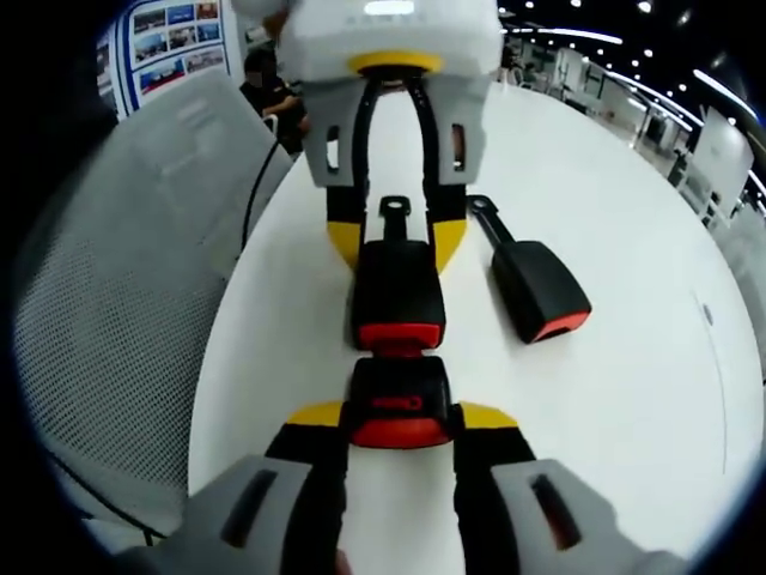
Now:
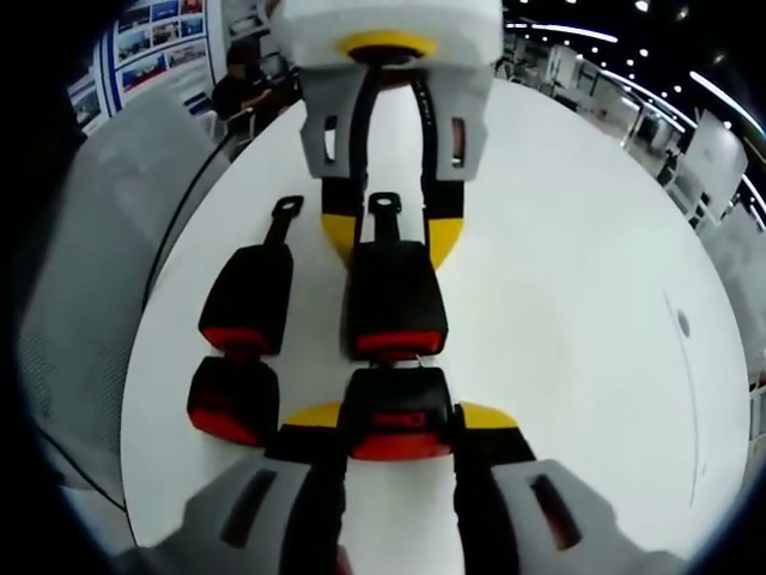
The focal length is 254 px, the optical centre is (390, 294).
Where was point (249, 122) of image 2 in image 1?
[272, 129]
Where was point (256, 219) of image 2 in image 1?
hidden
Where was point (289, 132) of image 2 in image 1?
hidden
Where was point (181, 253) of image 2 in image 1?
[259, 247]
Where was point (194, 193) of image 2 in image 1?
[259, 187]
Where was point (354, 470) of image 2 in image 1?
hidden
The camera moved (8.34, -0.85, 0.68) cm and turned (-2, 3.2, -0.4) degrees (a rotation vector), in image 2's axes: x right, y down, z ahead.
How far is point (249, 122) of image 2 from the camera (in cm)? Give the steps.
Match in image 1: (272, 129)
Lens distortion: too large to triangulate
Depth ≈ 120.6 cm
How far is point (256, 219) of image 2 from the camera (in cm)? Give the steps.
Match in image 1: hidden, so can't triangulate
Depth ≈ 21.2 cm
